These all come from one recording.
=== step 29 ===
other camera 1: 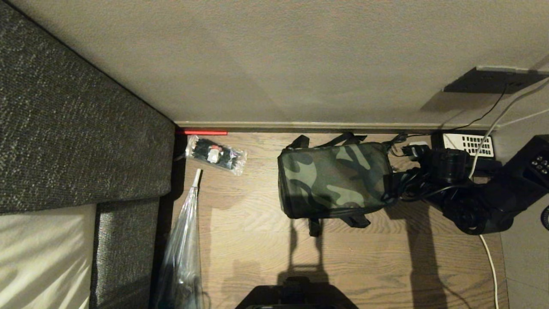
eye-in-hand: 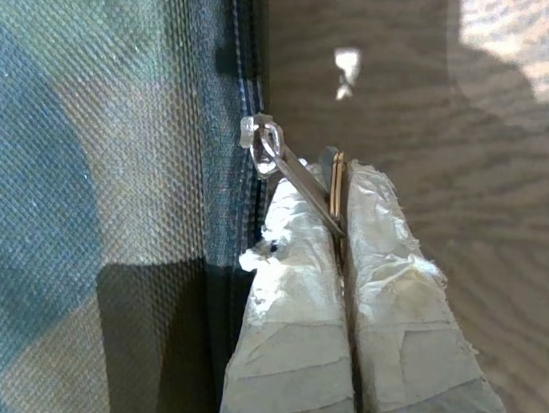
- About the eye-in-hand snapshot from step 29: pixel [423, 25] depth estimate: 25 cm.
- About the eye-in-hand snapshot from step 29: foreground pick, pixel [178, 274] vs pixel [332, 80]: Pixel [178, 274].
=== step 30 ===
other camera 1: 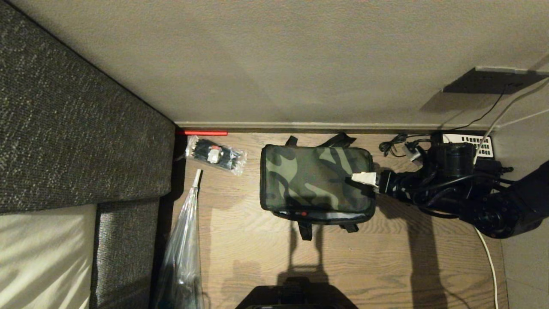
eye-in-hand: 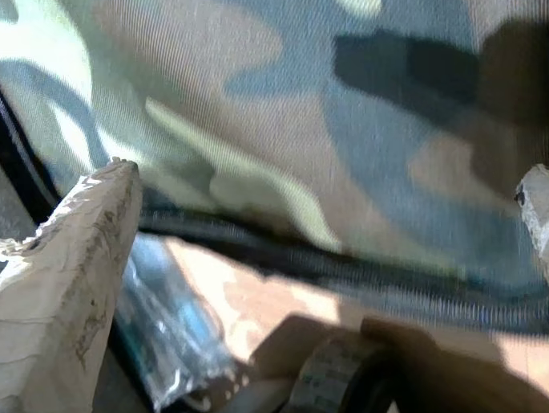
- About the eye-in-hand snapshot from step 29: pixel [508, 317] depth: 30 cm.
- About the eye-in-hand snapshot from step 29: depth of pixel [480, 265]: 29 cm.
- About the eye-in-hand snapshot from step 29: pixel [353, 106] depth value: 27 cm.
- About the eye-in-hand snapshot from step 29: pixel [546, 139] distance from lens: 27 cm.
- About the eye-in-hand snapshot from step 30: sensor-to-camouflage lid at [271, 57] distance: 20 cm.
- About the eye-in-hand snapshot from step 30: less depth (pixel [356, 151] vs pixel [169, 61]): Pixel [356, 151].
